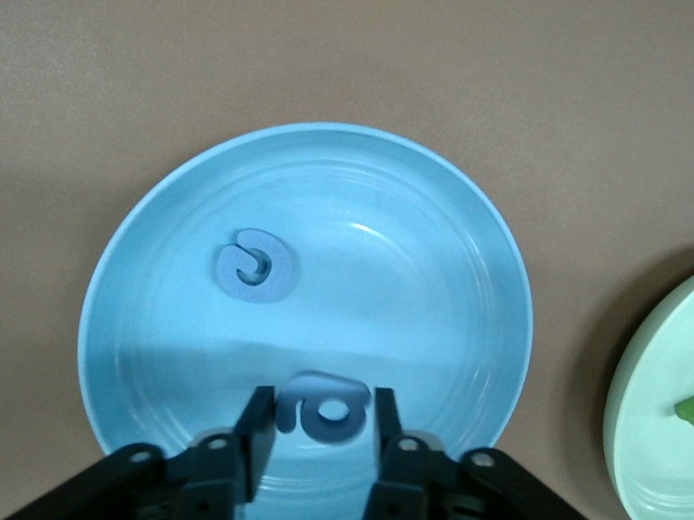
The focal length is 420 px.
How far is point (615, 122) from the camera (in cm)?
21.7
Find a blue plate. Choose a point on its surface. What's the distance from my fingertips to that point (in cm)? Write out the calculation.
Where the fingertips would meet: at (323, 423), depth ~ 16.4 cm
Blue plate: at (403, 291), depth ~ 20.4 cm
Ahead = object depth - fingertip depth = 20.4 - 16.4 = 4.0 cm
Right of the fingertips ~ 3.6 cm
Down from the fingertips ~ -4.9 cm
Straight-line distance = sqrt(ahead**2 + right**2 + down**2) = sqrt(4.0**2 + 3.6**2 + (-4.9)**2) = 7.3 cm
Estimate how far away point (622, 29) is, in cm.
20.8
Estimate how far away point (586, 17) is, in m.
0.203
